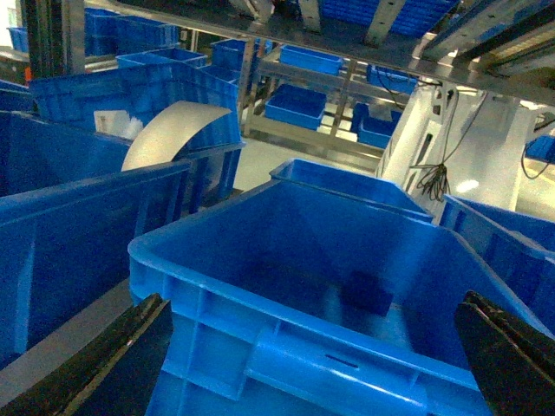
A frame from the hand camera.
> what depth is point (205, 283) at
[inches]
Along the camera's viewing axis, point (205, 283) is 8.6 in out.
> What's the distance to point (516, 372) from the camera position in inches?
Point (516, 372) sits 3.1 in from the camera.
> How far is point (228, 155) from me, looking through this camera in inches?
The distance from the camera to point (228, 155) is 37.3 in.
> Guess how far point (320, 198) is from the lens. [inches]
The camera sees point (320, 198) at a depth of 24.4 in.
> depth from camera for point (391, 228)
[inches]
Along the camera's viewing axis, point (391, 228) is 23.6 in out.
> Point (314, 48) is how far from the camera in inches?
The depth of point (314, 48) is 34.1 in.
